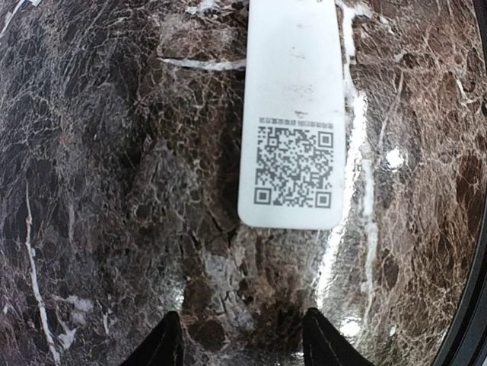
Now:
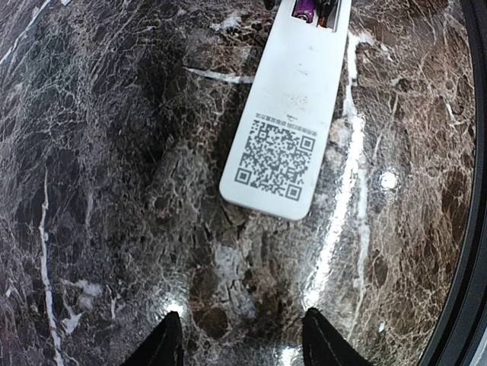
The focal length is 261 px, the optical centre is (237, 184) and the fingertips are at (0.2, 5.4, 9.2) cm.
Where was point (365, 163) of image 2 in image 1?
[370, 152]
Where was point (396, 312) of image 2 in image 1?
[408, 314]
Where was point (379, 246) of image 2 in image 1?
[388, 245]
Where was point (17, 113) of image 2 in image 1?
out of view
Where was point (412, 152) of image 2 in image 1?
[422, 136]
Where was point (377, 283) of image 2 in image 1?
[387, 285]
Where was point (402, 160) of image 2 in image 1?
[412, 146]
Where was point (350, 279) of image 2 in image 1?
[357, 283]
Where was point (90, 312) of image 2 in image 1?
[84, 327]
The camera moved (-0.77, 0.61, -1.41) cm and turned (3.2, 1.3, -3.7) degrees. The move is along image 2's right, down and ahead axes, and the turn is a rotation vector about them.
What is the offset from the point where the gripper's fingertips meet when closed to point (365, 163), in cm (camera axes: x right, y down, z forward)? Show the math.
Match in image 1: (370, 152)
Lens distortion: noticeable, but triangulation still works here
Corrected for the turn = (370, 152) rotated by (-3.2, -1.3, 3.7) degrees = (363, 175)
Shift in y = 175 − 163 = 12 px
Pixels from centre = 175 − 184 = -9 px
Depth = (focal length × move down − pixels from centre × move ahead) / shift = (261 × 0.61 − (-9) × (-1.41)) / 12 = (159.21 − 12.69) / 12 = 146.52 / 12 = 12.2 cm
Right of the camera ≈ 6.6 cm
Down from the camera ≈ -1.0 cm
Offset = (right, down, depth) − fingertips = (6.6, -1.0, 12.2) − (0.2, 5.4, 9.2) = (6.4, -6.4, 3.0) cm
Would closing now pinch that exact spot? no
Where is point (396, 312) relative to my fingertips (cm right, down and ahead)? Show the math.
Match in image 1: (408, 314)
Lens distortion: too large to triangulate
Depth by eye ≈ 10.9 cm
Right of the camera ≈ 8.5 cm
Down from the camera ≈ 6.8 cm
Offset = (right, down, depth) − fingertips = (8.5, 6.8, 10.9) − (0.2, 5.4, 9.2) = (8.3, 1.4, 1.7) cm
Would closing now pinch that exact spot? no
